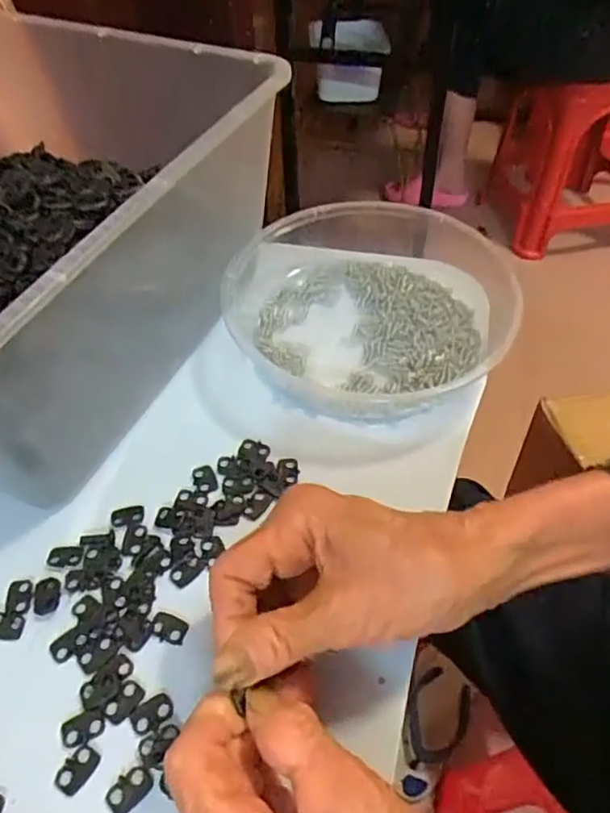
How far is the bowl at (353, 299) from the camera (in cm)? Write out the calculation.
Endpoints: (222, 311), (523, 311)
Real span: about 20.5 cm
Span in pixels = 523 - 222 = 301 px
Focal length: about 610 px
Depth = focal length * real span / span in pixels = 610 * 20.5 / 301 = 41.5 cm
